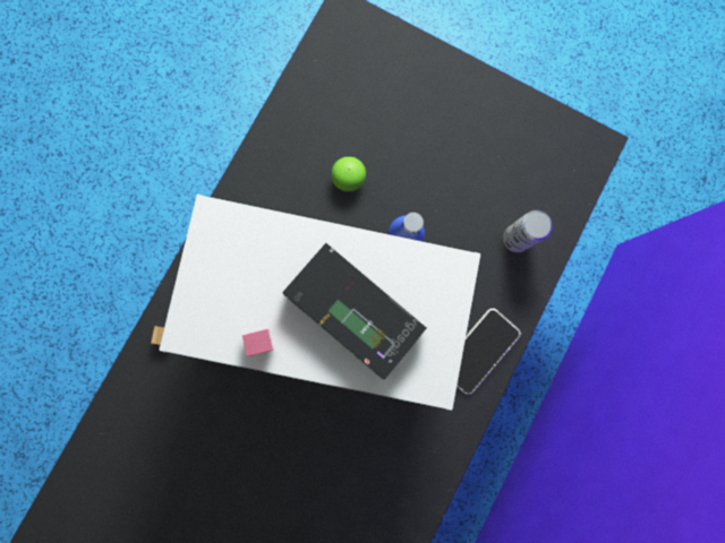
is the phone at (x=485, y=348) closer than 100 inches to the camera
a: Yes
b: No
Answer: a
Is it pixel (x=255, y=380) or the box at (x=355, y=310) that's closer to the camera?
a: pixel (x=255, y=380)
b: the box at (x=355, y=310)
Answer: b
What distance separates the can at (x=528, y=231) from the camera?
a: 46.7 inches
b: 10.2 inches
c: 28.1 inches
d: 17.0 inches
Answer: a
How much deeper does pixel (x=137, y=338) sit in the image than the block at (x=257, y=342)?
a: 3.9 inches
b: 13.7 inches
c: 7.3 inches
d: 2.1 inches
Answer: b
